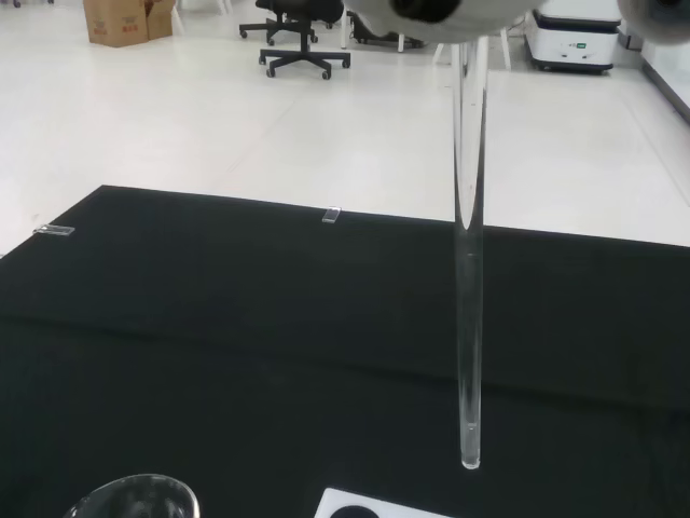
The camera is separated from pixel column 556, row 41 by 4.71m.
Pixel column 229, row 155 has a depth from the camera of 3.19m.
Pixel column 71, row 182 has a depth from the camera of 2.86m.
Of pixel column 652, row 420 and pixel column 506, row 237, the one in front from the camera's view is pixel column 652, row 420.
